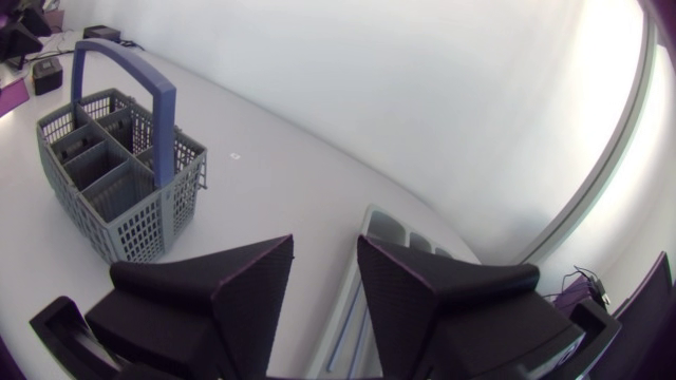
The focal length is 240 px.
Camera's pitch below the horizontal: 32°
